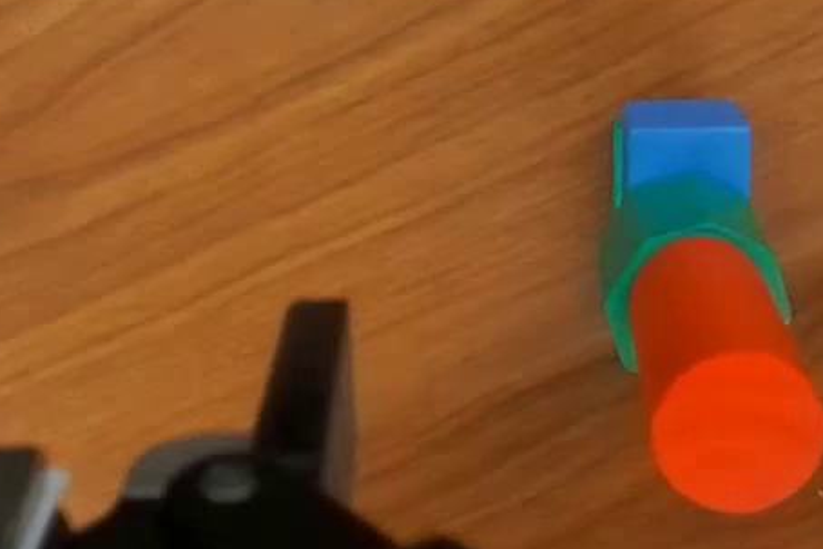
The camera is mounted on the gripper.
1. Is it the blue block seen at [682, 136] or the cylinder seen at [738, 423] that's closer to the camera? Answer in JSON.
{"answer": "cylinder"}
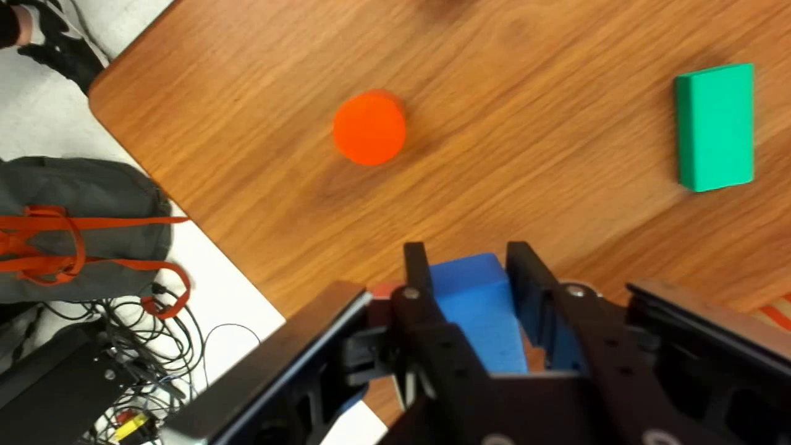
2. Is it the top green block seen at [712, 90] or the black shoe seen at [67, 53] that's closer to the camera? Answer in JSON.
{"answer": "top green block"}
